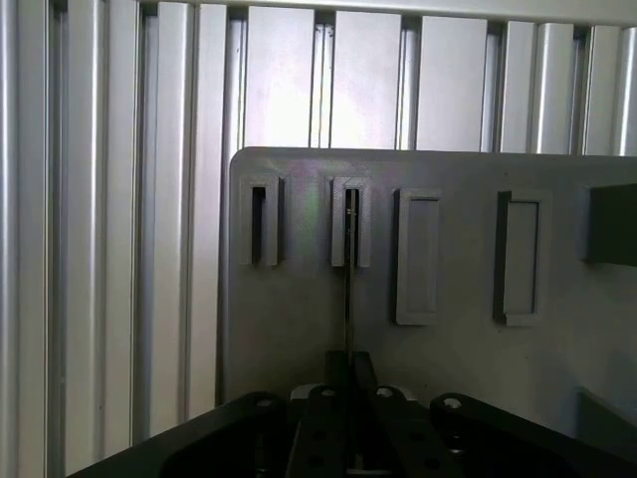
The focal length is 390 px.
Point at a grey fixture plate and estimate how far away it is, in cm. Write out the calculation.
Location: (434, 329)
Edge pixels: (427, 399), (434, 151)
Size in pixels = √((434 − 427)² + (399 − 151)²) = 248 px
Actual size ≈ 11.2 cm
Depth = focal length × actual size / size in pixels = 390 × 11.2 / 248 = 17.6 cm
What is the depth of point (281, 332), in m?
0.176
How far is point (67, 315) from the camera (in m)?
0.180
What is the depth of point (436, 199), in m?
0.165
